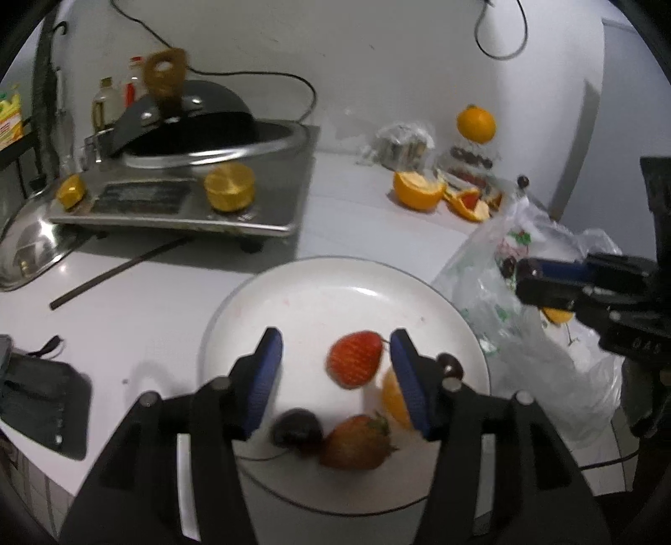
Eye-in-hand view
Input: Point (176, 289): less than 100mm from camera? (yes/no)
Output: No
Input: How far back from the lens is point (273, 358) in mm? Roughly is fine.
Output: 106
Input: ok so point (274, 109) and point (144, 398), which one is further away from the camera in this shot
Output: point (274, 109)
Input: How much extra distance from the camera does point (262, 185) have compared with point (375, 430) in mm? Roughly is fine.
Output: 99
Input: Tell me if point (228, 386) is beyond 100mm from the camera. (yes/no)
Output: No
Input: Measure the straight-line distance from point (273, 358) to point (144, 398). Give it in mm. Roughly is fine.
Output: 59
Input: Based on this photo, what's the distance between point (274, 109) and point (262, 185) in mm? Roughly is fine.
Output: 448
